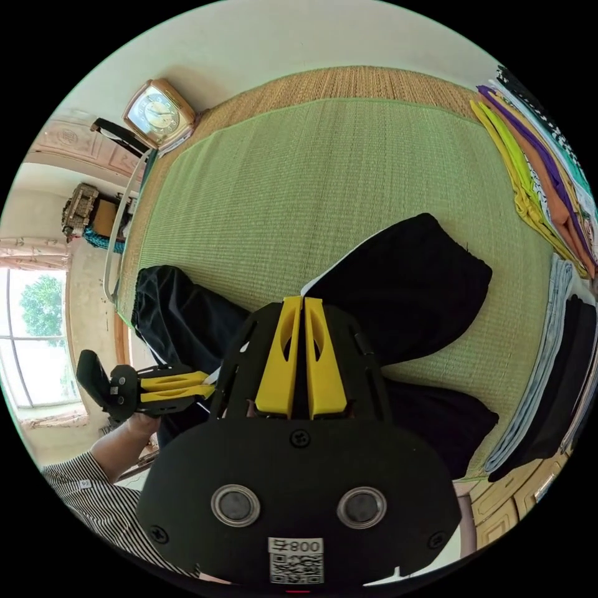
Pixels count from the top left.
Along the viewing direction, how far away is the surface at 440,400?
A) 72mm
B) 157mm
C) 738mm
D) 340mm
B
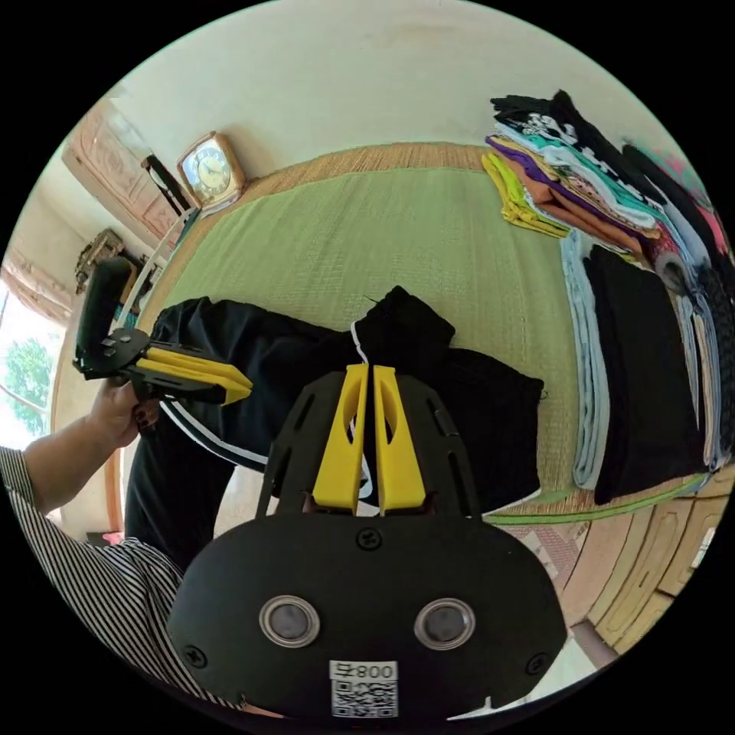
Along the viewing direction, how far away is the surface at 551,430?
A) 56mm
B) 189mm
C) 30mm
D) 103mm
B
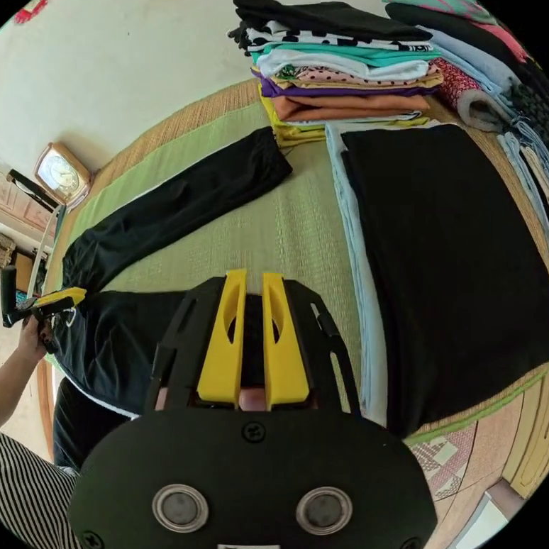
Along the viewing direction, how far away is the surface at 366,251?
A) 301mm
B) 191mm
B
